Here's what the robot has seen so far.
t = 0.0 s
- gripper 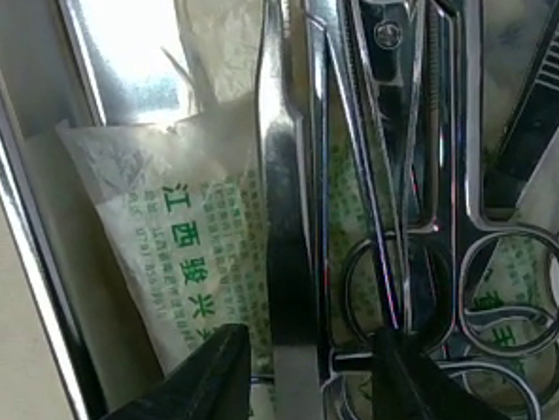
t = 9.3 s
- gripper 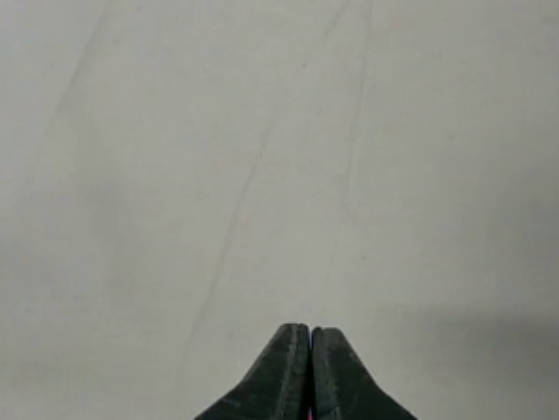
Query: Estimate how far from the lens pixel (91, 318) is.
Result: The depth is 26.1 cm.
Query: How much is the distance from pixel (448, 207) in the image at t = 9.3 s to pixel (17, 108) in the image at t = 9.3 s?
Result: Roughly 15.8 cm in a straight line.
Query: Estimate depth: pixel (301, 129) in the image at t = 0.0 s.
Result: 13.7 cm from the camera.
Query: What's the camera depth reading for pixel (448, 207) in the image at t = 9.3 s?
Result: The camera is 21.9 cm from pixel (448, 207) in the image at t = 9.3 s.
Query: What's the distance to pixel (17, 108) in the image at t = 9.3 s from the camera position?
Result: I'd say 27.3 cm.
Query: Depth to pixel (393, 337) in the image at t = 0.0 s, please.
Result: About 13.3 cm.
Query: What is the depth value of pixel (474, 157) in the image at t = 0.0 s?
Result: Roughly 14.1 cm from the viewpoint.
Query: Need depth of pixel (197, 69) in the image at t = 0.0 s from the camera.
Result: It's roughly 14.5 cm from the lens.
